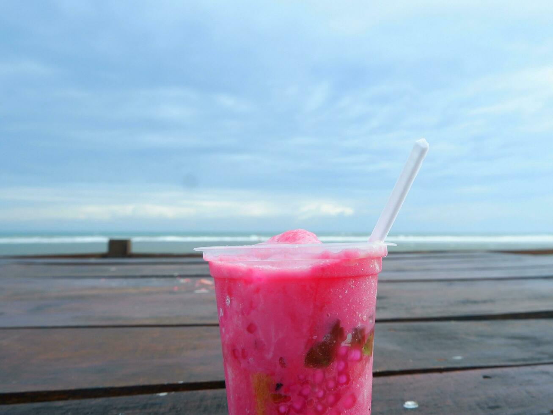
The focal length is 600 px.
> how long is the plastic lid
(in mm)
100
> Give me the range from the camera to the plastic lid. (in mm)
295
